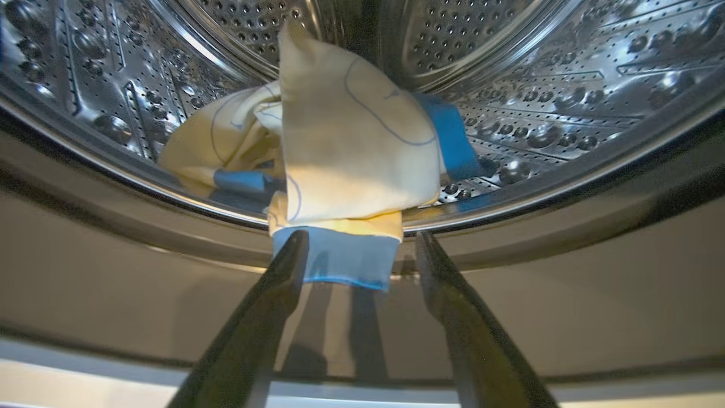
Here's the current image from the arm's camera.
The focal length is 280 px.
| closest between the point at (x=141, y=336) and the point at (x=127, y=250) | The point at (x=141, y=336) |
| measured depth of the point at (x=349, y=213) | 7 inches |
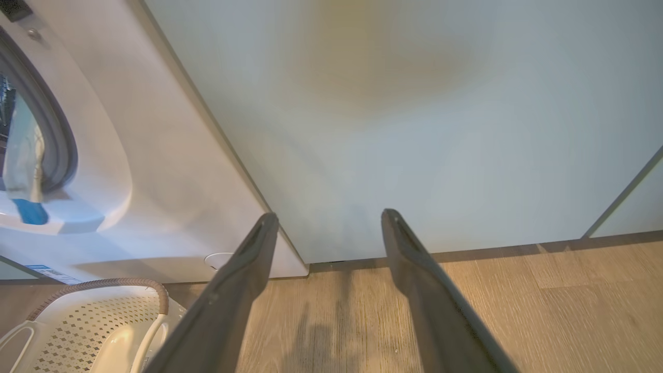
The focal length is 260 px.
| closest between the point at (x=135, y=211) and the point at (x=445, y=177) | The point at (x=445, y=177) |
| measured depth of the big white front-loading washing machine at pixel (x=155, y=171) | 10 inches |
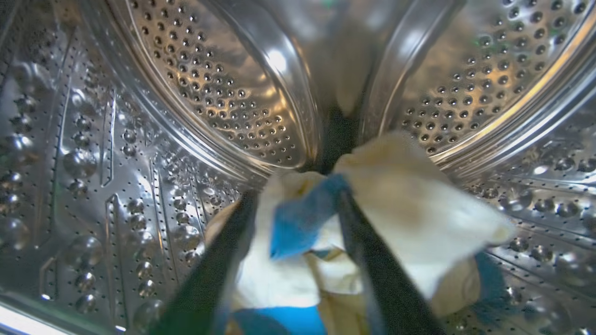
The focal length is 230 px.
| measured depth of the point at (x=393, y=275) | 2 inches |
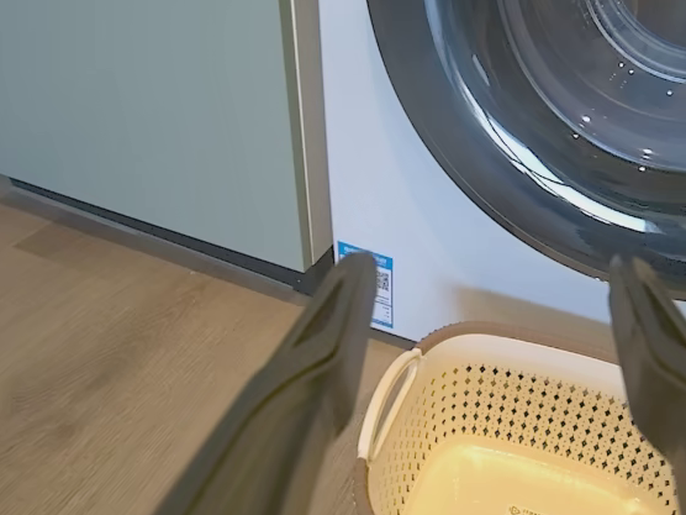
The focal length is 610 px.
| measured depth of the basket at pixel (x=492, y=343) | 23 inches |
